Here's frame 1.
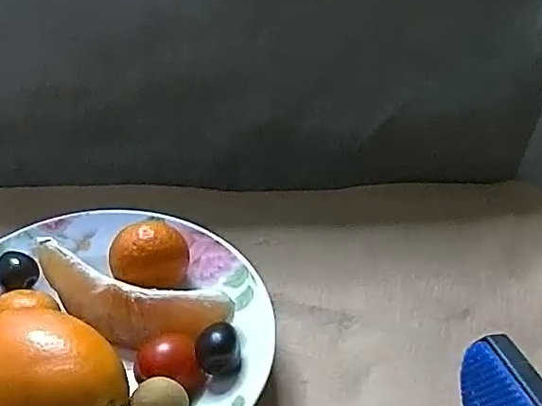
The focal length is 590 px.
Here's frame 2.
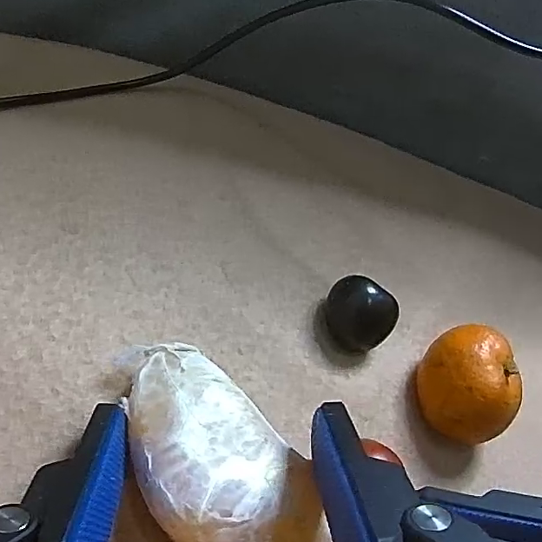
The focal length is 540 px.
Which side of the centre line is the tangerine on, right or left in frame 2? right
